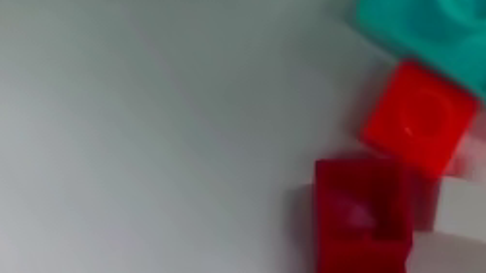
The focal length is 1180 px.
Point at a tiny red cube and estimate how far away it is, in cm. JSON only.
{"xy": [423, 113], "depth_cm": 20.3}
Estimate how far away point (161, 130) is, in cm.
20.8
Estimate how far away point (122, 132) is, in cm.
20.7
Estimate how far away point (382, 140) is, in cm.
20.2
